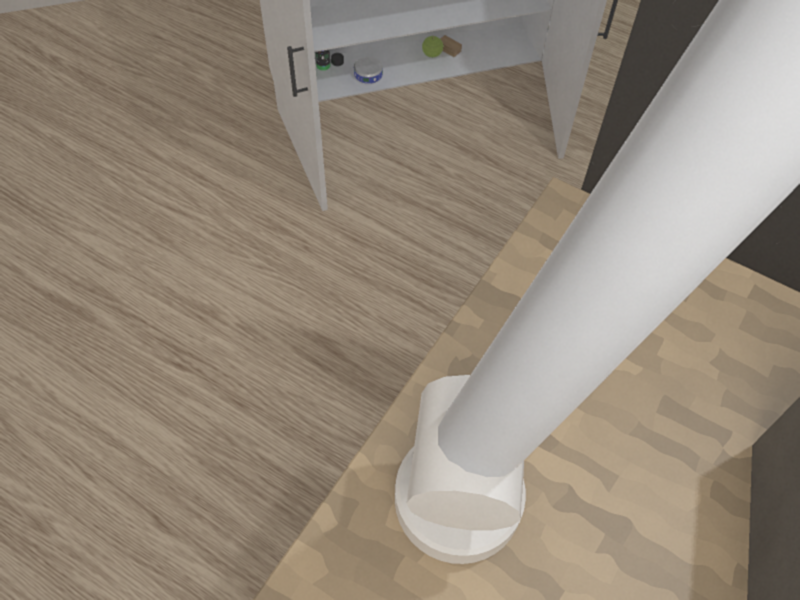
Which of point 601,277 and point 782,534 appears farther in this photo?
point 782,534

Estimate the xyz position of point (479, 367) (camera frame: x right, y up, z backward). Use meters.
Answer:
(0.054, -0.046, -0.557)

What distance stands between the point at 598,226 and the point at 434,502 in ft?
1.072

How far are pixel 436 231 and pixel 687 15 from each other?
3.821ft

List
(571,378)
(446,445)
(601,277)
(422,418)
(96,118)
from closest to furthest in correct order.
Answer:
(601,277)
(571,378)
(446,445)
(422,418)
(96,118)

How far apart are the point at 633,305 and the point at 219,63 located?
2.243 meters

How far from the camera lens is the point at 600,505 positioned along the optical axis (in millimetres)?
779

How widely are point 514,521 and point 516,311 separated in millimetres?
236

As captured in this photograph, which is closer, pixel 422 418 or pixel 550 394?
pixel 550 394

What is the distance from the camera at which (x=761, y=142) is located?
0.306 meters

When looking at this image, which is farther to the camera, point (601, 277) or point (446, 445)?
point (446, 445)

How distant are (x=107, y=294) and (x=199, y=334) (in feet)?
0.856

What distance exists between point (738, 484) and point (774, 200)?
53.6 cm

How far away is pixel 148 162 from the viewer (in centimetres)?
221.8

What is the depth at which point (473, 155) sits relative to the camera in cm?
225.6

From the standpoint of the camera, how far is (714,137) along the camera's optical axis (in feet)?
1.035

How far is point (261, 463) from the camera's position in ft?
5.786

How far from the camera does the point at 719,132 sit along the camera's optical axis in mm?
313

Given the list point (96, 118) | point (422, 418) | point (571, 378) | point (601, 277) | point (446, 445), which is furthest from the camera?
point (96, 118)

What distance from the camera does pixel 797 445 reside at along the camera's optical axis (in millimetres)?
703

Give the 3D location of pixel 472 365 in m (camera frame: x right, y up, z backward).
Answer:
(0.076, -0.069, -0.858)

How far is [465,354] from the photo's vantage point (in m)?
0.865

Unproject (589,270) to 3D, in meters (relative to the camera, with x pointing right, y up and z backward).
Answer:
(0.094, 0.015, -0.406)
